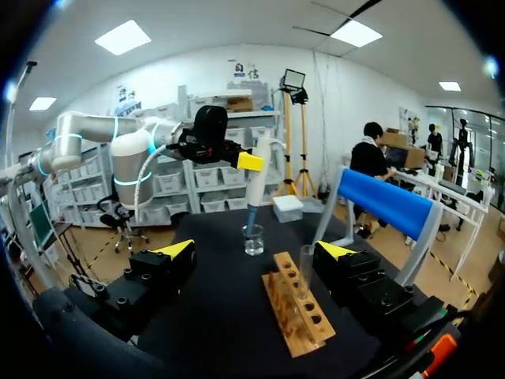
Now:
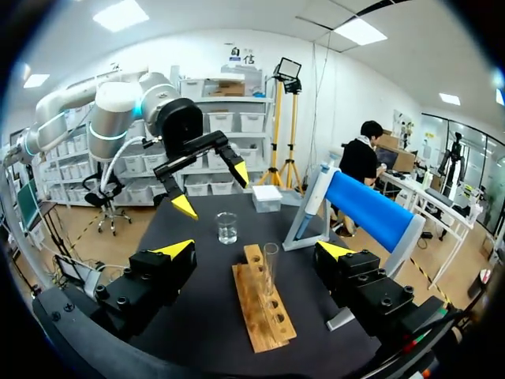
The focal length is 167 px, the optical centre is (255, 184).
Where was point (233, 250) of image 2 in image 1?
[261, 261]
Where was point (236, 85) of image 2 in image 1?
[244, 101]
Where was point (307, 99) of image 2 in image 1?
[314, 108]
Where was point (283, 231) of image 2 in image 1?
[309, 238]
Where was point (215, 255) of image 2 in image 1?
[243, 267]
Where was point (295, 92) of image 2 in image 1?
[302, 102]
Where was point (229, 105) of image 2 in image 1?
[239, 121]
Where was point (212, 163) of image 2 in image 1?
[227, 180]
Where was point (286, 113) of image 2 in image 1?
[296, 123]
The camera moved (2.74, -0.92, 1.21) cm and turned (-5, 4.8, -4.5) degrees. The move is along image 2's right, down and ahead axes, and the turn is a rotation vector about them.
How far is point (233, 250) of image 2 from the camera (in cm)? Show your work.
Same point in image 1: (261, 261)
Lens distortion: too large to triangulate
Estimated depth ≈ 46.9 cm
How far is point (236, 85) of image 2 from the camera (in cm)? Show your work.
Same point in image 1: (244, 101)
Lens distortion: too large to triangulate
Estimated depth ≈ 182.2 cm
